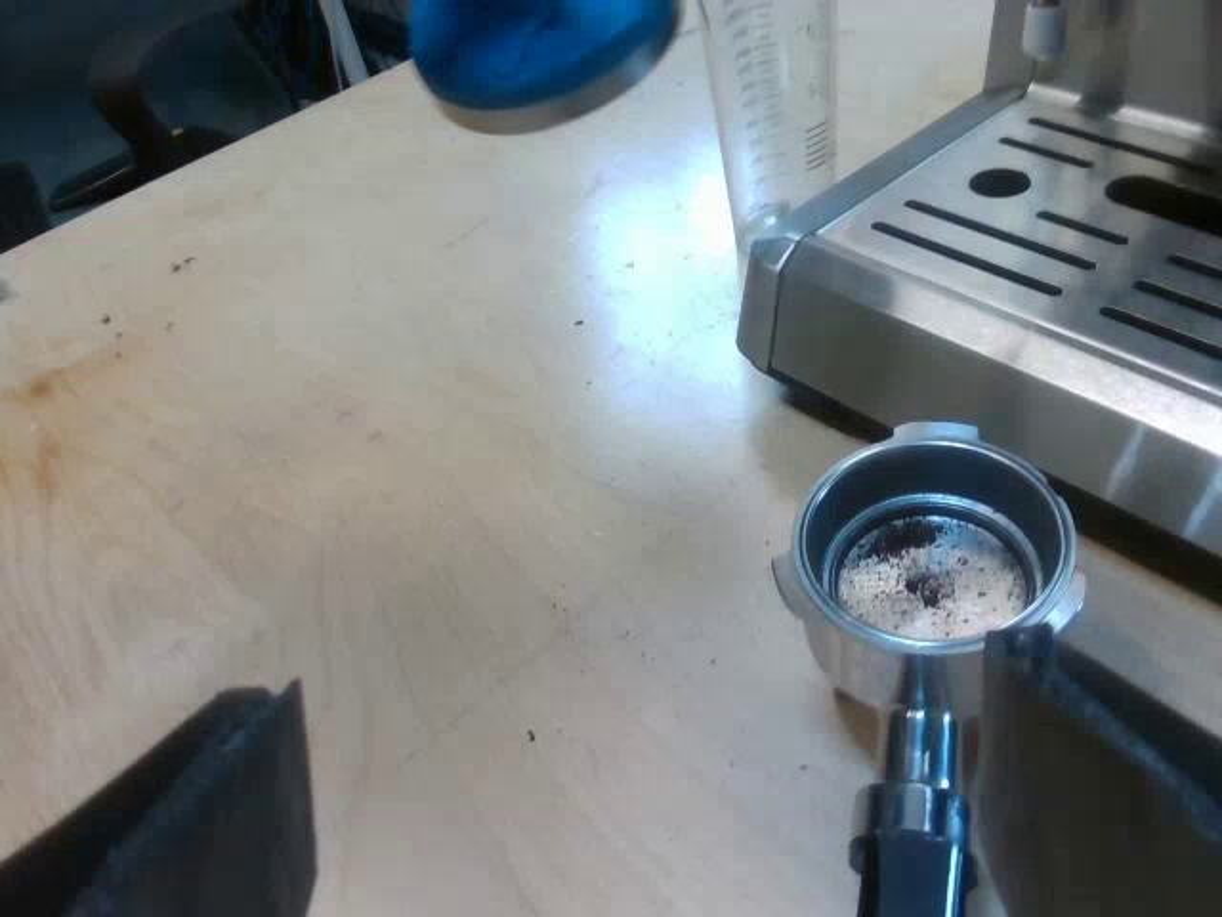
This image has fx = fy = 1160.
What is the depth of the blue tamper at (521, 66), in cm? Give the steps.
Physical span ≈ 4.3 cm
Edge pixels: (415, 66), (653, 66)
Span in pixels = 653 − 415 = 238 px
Depth = focal length × physical span / span in pixels = 1160 × 4.3 / 238 = 21.0 cm
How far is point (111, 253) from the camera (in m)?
0.571
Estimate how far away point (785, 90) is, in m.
0.416
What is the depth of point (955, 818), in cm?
23.7
